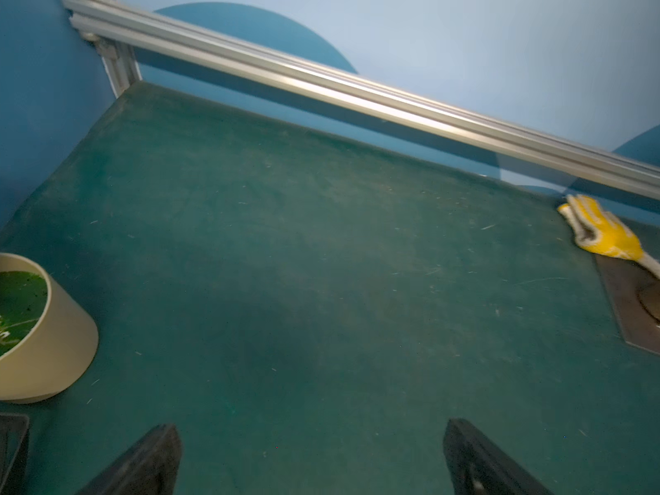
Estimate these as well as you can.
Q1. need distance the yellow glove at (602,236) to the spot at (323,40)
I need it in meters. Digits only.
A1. 0.480

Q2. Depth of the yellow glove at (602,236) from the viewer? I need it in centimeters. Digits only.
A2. 43.4

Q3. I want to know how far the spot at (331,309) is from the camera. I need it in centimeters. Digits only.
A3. 29.2

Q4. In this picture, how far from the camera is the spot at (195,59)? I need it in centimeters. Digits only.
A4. 37.4

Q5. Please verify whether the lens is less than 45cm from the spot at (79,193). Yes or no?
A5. yes

